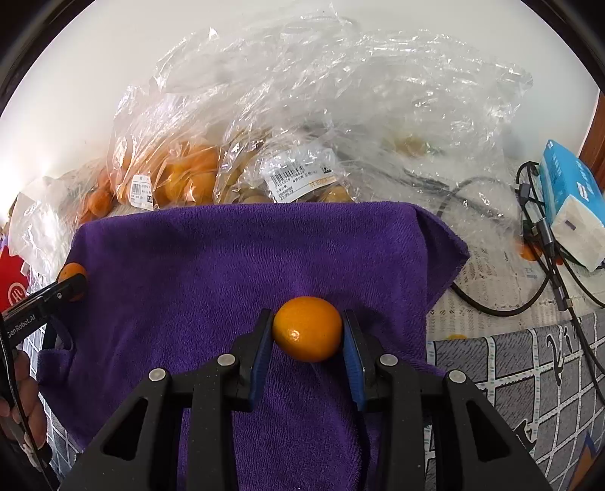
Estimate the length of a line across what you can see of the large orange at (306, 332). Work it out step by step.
True size ~ 3.1 cm
Edge pixels: (303, 361), (311, 296)
Size in the image = sqrt((311 - 303)**2 + (361 - 296)**2) = 65 px
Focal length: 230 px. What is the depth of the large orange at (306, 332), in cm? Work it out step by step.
Depth = focal length * true size / size in the image = 230 * 3.1 / 65 = 11.0 cm
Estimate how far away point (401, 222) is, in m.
0.119
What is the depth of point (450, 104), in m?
0.125
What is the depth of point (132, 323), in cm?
14.3
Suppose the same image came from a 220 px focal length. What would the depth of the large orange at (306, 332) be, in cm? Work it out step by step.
Depth = focal length * true size / size in the image = 220 * 3.1 / 65 = 10.5 cm
